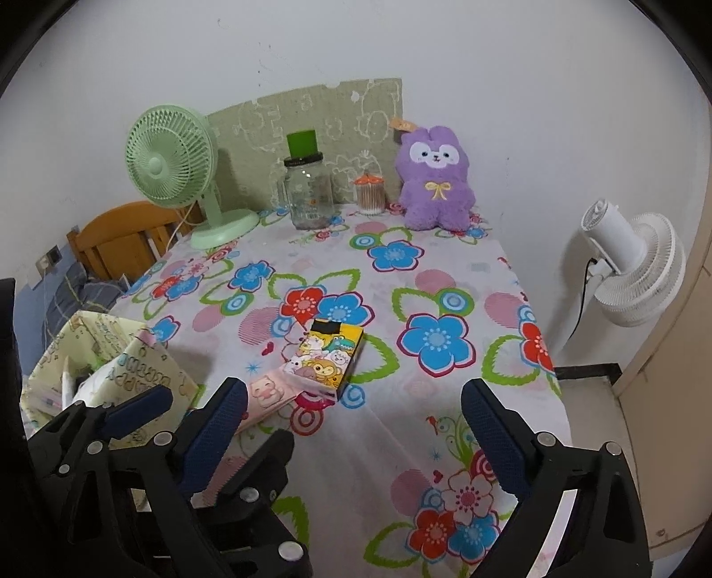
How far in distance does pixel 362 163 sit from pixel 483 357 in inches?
18.56

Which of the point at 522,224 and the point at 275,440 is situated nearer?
the point at 275,440

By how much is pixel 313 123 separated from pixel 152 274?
469mm

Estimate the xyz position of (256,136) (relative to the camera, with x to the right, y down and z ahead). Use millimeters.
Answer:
(-223, -385, 515)

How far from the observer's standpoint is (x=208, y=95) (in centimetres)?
44.1

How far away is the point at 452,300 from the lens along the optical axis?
310 mm

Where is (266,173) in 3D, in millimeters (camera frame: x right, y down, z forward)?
(-205, -311, 575)

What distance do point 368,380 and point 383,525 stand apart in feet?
0.421

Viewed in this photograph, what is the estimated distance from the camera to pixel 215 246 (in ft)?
1.667

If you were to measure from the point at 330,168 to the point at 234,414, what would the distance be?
57.0 centimetres

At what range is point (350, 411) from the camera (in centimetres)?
21.8

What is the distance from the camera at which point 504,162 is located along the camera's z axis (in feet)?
1.528

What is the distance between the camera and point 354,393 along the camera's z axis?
0.760 ft

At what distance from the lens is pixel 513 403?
0.653 feet

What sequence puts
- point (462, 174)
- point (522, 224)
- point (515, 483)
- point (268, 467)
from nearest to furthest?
point (515, 483), point (268, 467), point (462, 174), point (522, 224)

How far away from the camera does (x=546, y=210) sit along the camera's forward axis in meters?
0.506

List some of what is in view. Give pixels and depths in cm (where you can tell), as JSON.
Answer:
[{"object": "flowered tablecloth", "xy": [445, 276], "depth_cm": 34.8}, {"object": "wooden headboard", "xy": [120, 240]}, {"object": "purple plush bunny", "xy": [435, 178], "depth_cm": 41.4}]

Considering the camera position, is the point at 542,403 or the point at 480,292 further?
the point at 480,292
